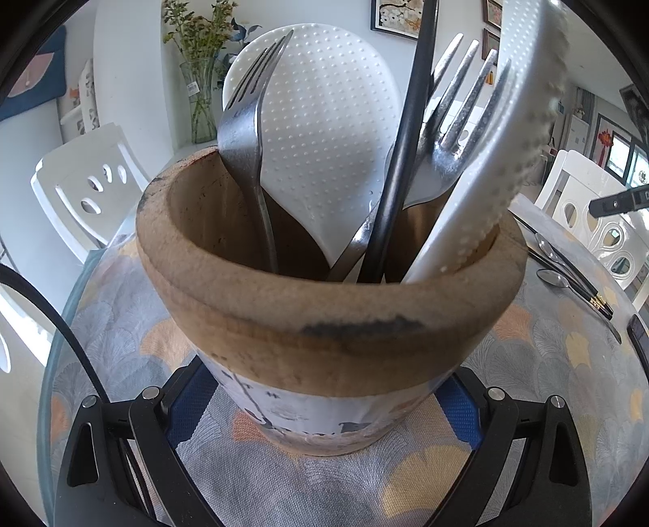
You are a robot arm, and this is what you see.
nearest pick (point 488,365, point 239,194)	point 239,194
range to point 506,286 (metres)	0.032
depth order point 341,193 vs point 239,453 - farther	point 239,453
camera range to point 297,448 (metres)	0.082
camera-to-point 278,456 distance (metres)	0.100
